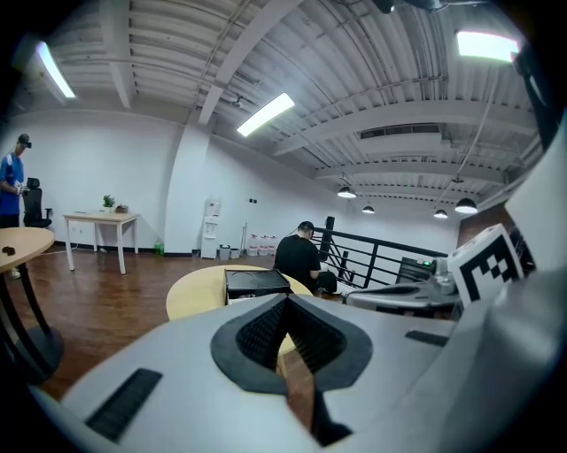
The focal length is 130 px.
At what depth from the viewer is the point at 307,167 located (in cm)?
399.9

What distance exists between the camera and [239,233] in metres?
3.014

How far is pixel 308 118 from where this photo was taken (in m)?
2.017

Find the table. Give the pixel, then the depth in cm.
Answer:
(190, 300), 36.9 cm

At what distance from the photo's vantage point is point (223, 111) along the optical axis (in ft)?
6.433

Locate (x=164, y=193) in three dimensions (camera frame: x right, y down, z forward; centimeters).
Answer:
(-222.9, -64.5, 192.8)

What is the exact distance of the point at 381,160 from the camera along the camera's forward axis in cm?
279.4

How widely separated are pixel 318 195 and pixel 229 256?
11.646 feet

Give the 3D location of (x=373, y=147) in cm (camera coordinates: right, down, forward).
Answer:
(155.6, -144.0, 191.3)

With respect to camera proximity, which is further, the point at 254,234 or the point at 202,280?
the point at 254,234

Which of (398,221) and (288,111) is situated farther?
(398,221)

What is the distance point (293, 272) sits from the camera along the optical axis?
1.365 metres

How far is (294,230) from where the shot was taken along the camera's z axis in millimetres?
4124

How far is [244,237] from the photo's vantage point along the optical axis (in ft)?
10.232

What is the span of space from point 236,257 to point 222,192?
1.410m

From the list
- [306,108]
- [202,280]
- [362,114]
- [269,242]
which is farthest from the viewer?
[269,242]

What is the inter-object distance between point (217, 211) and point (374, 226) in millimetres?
5645

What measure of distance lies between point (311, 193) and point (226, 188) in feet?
8.973

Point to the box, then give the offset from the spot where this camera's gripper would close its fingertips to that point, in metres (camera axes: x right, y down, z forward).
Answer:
(252, 281), offset (-0.130, 0.147, 0.363)
